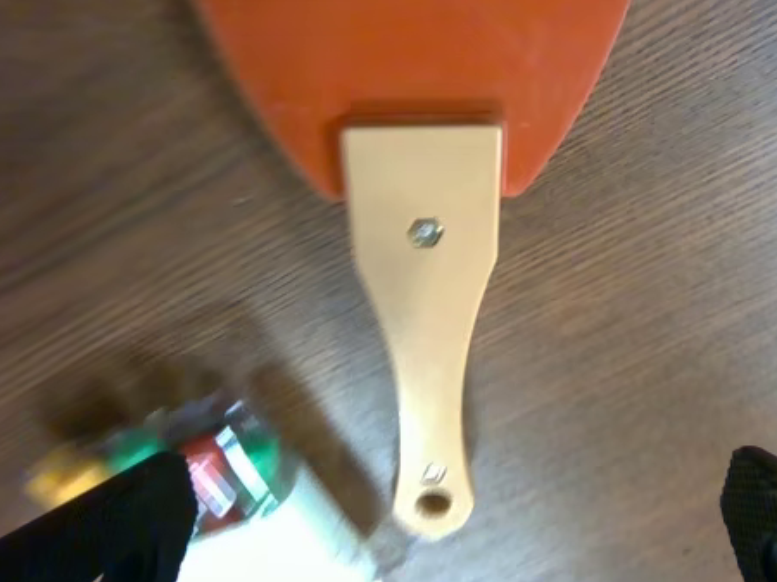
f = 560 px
Prompt: Required end-effector translation to the orange-bladed scraper, in inches?
Response: left: 0.3in, up: 2.4in, forward: 2.2in

